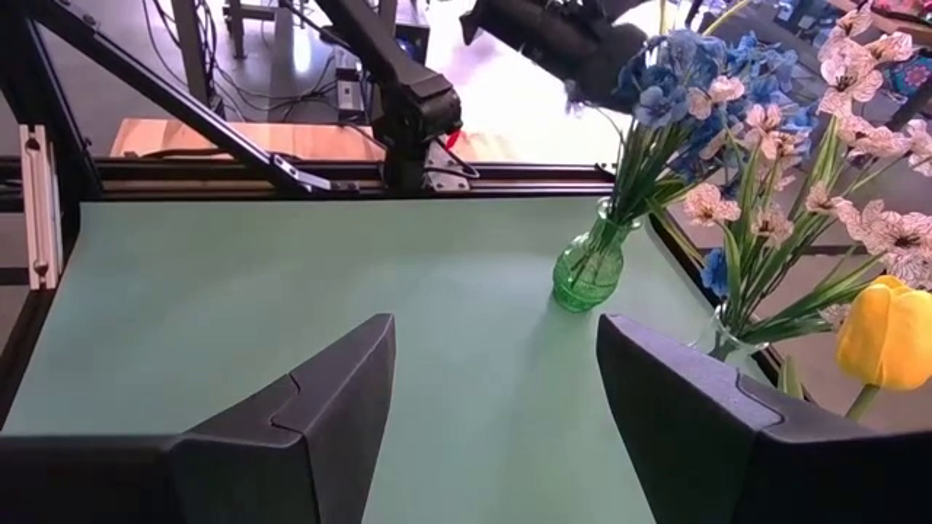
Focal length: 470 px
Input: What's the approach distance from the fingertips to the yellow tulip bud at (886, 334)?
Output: ~0.064 metres
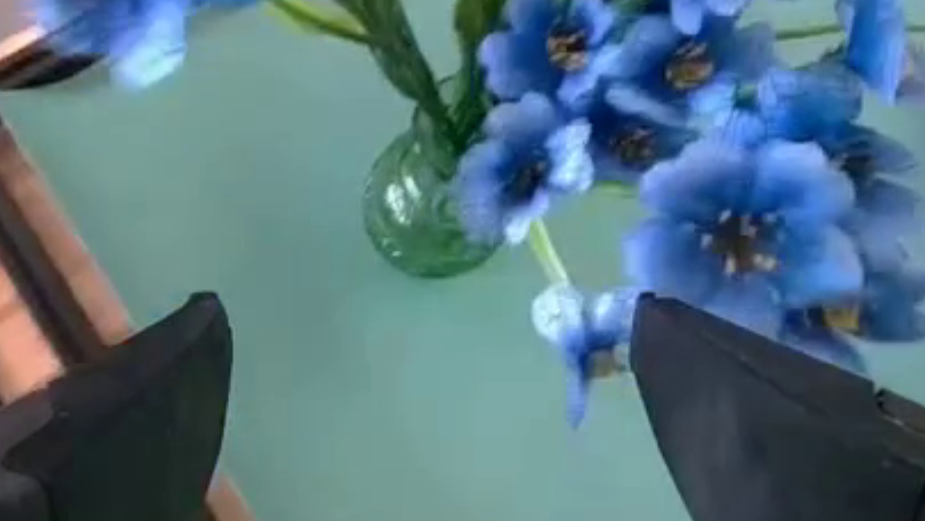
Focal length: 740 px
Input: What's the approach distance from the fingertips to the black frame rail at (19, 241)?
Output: ~0.258 metres
